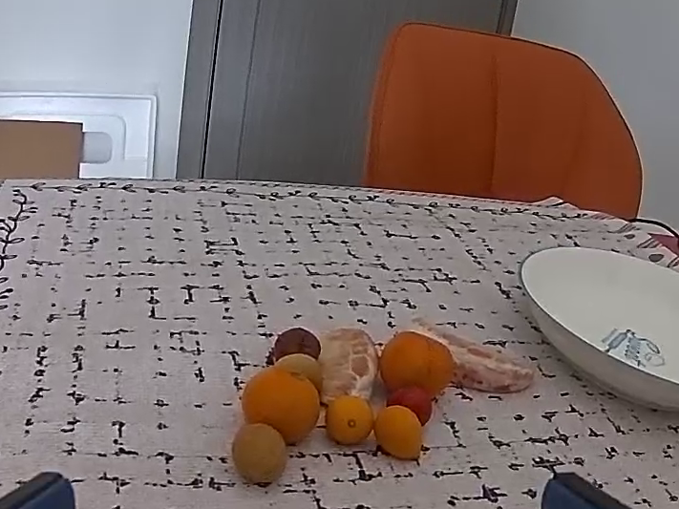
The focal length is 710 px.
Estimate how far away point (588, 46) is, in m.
1.553
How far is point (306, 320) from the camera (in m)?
0.451
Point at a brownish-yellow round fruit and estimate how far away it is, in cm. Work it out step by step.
Pixel: (258, 455)
Edges: (252, 481), (266, 425)
Size in the image = √((266 - 252)² + (481 - 425)²) = 58 px
True size ≈ 2.7 cm
Depth = focal length · true size / size in the image = 710 · 2.7 / 58 = 33.1 cm
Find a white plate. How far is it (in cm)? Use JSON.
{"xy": [634, 325], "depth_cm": 51.6}
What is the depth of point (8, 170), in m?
1.698
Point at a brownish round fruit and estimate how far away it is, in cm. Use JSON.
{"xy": [295, 342], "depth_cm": 40.1}
